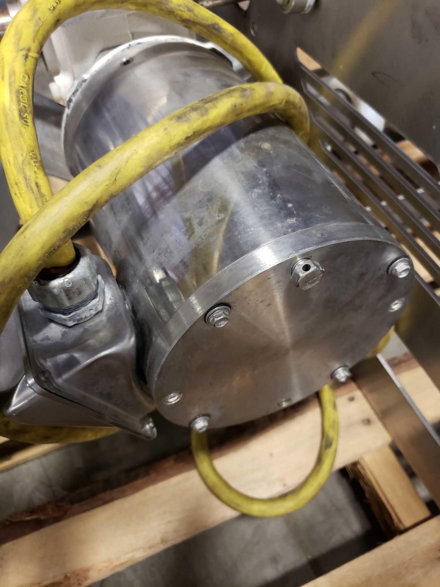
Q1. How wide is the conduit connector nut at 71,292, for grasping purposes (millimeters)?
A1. 41 millimeters

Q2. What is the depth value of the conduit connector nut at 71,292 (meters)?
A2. 0.333 meters

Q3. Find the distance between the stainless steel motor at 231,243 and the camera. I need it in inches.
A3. 13.0 inches

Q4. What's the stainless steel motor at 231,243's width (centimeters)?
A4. 19.0 centimeters

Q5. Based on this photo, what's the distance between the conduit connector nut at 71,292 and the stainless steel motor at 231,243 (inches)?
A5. 3.9 inches

